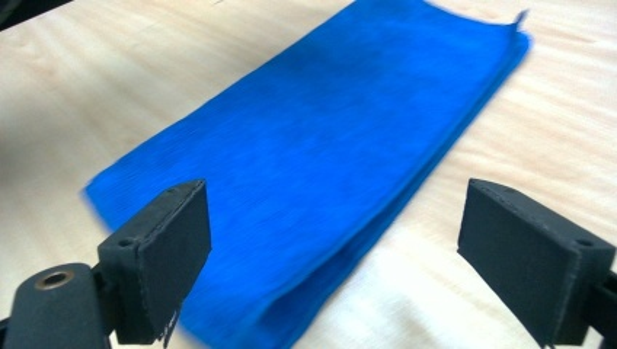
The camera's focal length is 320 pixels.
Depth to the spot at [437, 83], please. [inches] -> approximately 8.7 inches
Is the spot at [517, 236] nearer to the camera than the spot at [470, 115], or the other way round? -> the spot at [517, 236]
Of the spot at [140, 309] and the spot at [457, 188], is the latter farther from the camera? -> yes
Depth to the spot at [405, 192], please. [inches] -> approximately 6.8 inches
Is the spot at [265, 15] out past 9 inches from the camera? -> yes
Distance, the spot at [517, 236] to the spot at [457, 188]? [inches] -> approximately 4.1 inches
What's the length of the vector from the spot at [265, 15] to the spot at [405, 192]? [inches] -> approximately 9.4 inches
